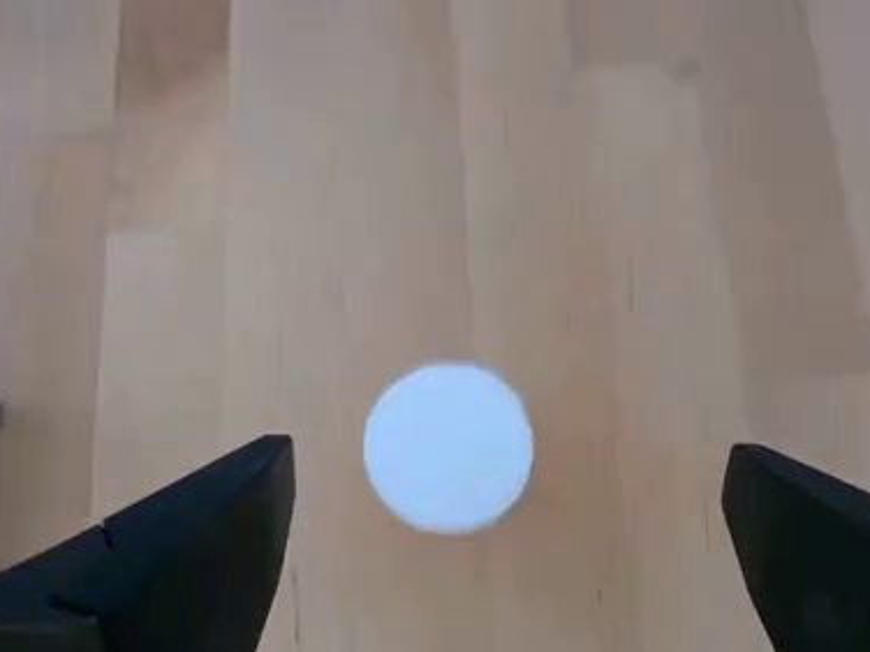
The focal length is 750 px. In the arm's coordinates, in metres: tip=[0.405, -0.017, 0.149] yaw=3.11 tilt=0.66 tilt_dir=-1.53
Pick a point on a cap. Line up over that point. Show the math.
Cap: at (450, 445)
Where the gripper would land: (501, 539)
Gap right in the picture ~ -0.015 m
Gap up in the picture ~ 0.021 m
Picture right, in the arm's axes = (cos(yaw), sin(yaw)) = (cos(3.11), sin(3.11)) = (-1.000, 0.032)
Picture up, in the arm's axes = (-sin(yaw), cos(yaw)) = (-0.032, -1.000)
Move = gap right * picture right + gap up * picture up = -0.015 * (-1.000, 0.032) + 0.021 * (-0.032, -1.000) = (0.014, -0.021) m
Goal = tip + move = (0.405, -0.017) + (0.014, -0.021) = (0.419, -0.038) m
Length of the move = sqrt(0.014**2 + (-0.021)**2) = 0.025 m
Already lined up (within 0.02 m)? 0.025 >= 0.02, so no
